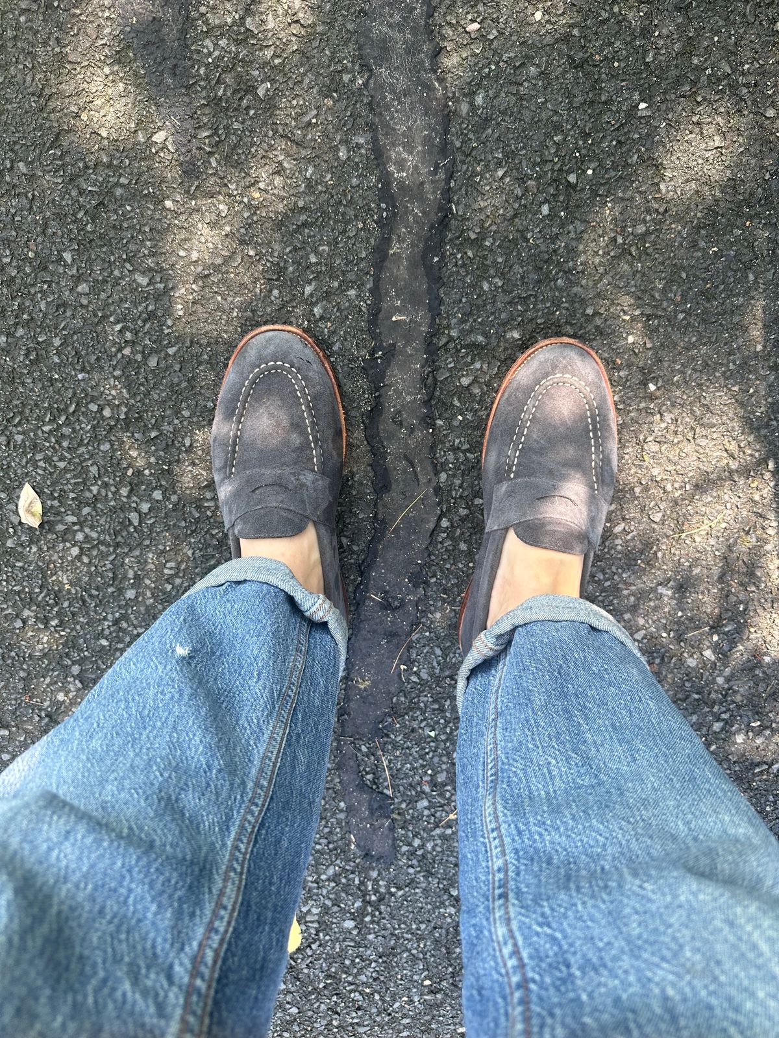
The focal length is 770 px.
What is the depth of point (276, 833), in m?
0.432
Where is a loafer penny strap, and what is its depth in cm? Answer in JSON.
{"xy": [548, 505], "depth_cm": 60.1}
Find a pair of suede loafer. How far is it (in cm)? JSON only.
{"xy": [517, 456], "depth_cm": 60.6}
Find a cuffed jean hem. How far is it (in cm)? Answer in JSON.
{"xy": [534, 615], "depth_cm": 51.9}
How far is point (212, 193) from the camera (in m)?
0.578
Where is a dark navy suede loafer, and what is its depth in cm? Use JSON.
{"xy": [543, 463], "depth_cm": 61.3}
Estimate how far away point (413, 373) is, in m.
0.598
